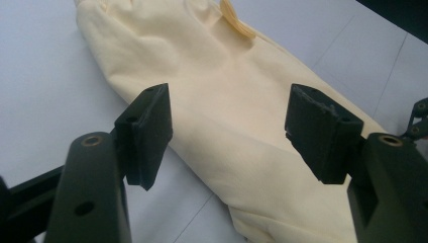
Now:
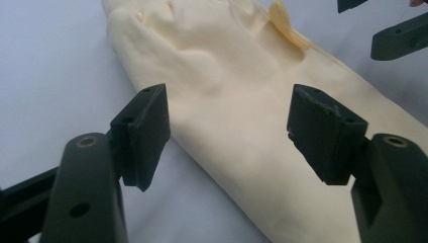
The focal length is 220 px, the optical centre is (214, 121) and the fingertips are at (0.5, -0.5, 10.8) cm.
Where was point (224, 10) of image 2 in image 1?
[178, 4]
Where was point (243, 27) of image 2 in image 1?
[198, 20]
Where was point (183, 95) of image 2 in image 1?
[141, 74]
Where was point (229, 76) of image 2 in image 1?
[184, 60]
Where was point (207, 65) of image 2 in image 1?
[164, 50]
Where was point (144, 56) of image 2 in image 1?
[106, 38]
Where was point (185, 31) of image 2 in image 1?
[143, 20]
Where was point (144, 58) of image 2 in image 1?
[106, 39]
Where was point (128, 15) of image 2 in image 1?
[93, 5]
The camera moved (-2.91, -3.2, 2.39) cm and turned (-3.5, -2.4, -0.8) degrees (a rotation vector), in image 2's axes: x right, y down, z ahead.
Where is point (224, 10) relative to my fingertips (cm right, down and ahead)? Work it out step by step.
Same point in image 1: (178, 4)
Lens distortion: small
With the camera's turn undone = (178, 4) rotated by (3.5, 2.4, 0.8) degrees = (188, -14)
Shift in x = 188 - 224 = -36 px
Pixels from centre = 188 - 214 = -26 px
Depth = (focal length · move right - pixels from centre · move ahead) / shift = (220 · (-2.91) - (-26) · 2.39) / (-36) = (-640.2 - (-62.14)) / (-36) = -578.06 / (-36) = 16.1 cm
Right of the camera = (x - centre x) · depth / focal length = (224 - 214) · 16.1 / 220 = 0.7 cm
Down from the camera = (y - centre y) · depth / focal length = (10 - 121) · 16.1 / 220 = -8.1 cm
Offset = (right, down, depth) - fingertips = (0.7, -8.1, 16.1) - (0.5, -0.5, 10.8) = (0.2, -7.6, 5.3) cm
If I closed now, would that point be between the fingertips? no
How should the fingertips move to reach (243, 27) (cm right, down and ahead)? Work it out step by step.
Same point in image 1: (198, 20)
Lens distortion: small
With the camera's turn undone = (198, 20) rotated by (3.5, 2.4, 0.8) degrees = (208, 3)
Shift in x = 208 - 243 = -35 px
Pixels from centre = 208 - 214 = -6 px
Depth = (focal length · move right - pixels from centre · move ahead) / shift = (220 · (-2.91) - (-6) · 2.39) / (-35) = (-640.2 - (-14.34)) / (-35) = -625.86 / (-35) = 17.9 cm
Right of the camera = (x - centre x) · depth / focal length = (243 - 214) · 17.9 / 220 = 2.4 cm
Down from the camera = (y - centre y) · depth / focal length = (27 - 121) · 17.9 / 220 = -7.6 cm
Offset = (right, down, depth) - fingertips = (2.4, -7.6, 17.9) - (0.5, -0.5, 10.8) = (1.9, -7.1, 7.1) cm
If I closed now, would that point be between the fingertips? no
